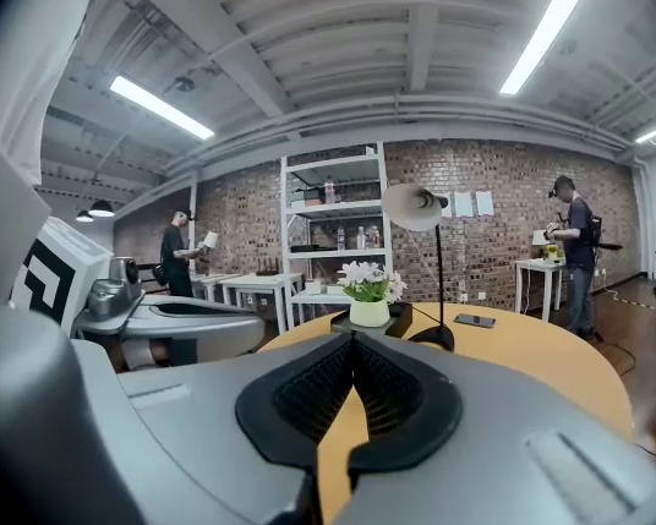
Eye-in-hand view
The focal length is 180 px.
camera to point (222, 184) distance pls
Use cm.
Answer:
Looking through the camera, point (222, 184) is about 268 cm away.
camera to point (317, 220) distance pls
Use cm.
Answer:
Looking through the camera, point (317, 220) is about 222 cm away.
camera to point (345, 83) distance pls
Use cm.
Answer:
Looking through the camera, point (345, 83) is about 156 cm away.
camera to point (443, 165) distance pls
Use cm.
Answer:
Looking through the camera, point (443, 165) is about 172 cm away.
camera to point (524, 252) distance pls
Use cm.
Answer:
Looking through the camera, point (524, 252) is about 149 cm away.
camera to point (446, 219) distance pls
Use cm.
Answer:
Looking through the camera, point (446, 219) is about 177 cm away.
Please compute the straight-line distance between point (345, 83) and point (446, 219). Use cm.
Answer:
The 3D distance between point (345, 83) and point (446, 219) comes to 199 cm.
